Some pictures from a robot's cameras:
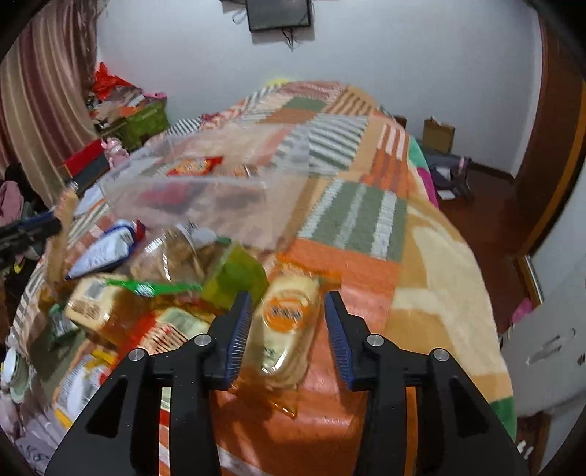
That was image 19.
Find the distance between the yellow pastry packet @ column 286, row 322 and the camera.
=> about 12.9 cm
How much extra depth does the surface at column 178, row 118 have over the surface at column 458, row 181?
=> about 48.4 cm
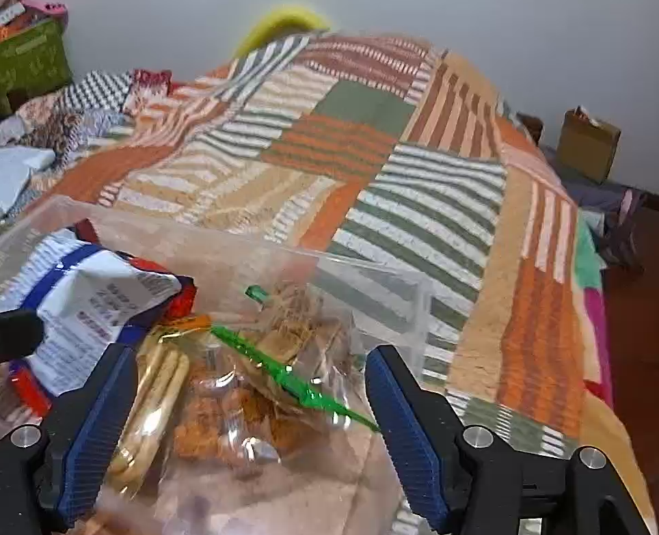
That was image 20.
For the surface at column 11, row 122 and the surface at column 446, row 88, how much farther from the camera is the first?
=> about 29.9 cm
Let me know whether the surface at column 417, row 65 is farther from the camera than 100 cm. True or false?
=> false
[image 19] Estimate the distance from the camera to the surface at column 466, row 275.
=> about 17.5 cm
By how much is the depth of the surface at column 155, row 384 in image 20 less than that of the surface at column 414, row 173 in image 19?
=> 19.1 cm
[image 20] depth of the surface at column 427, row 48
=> about 62.3 cm
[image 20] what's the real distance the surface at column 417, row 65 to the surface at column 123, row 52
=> about 140.5 cm
